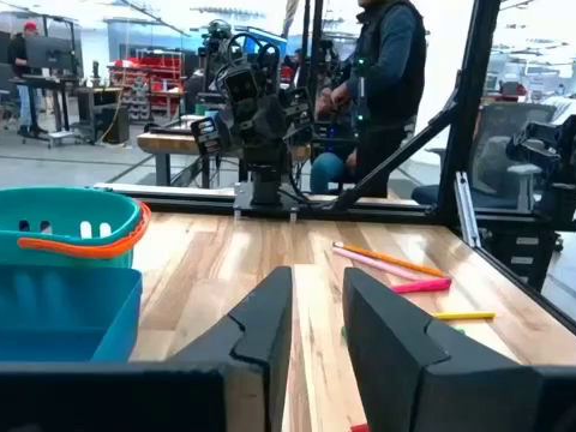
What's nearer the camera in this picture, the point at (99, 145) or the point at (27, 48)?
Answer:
the point at (27, 48)
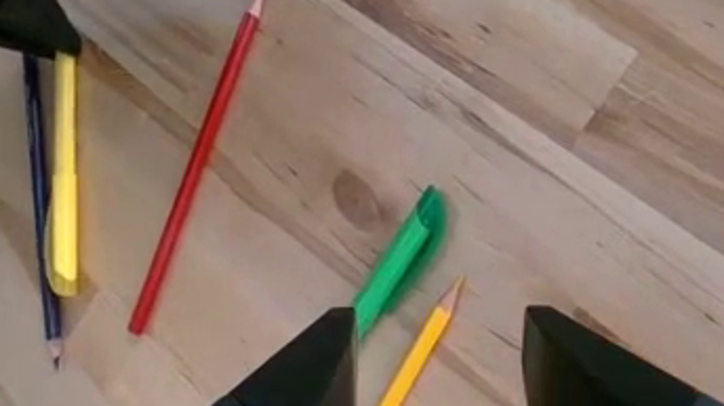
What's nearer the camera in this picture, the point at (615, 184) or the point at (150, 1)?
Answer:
the point at (615, 184)
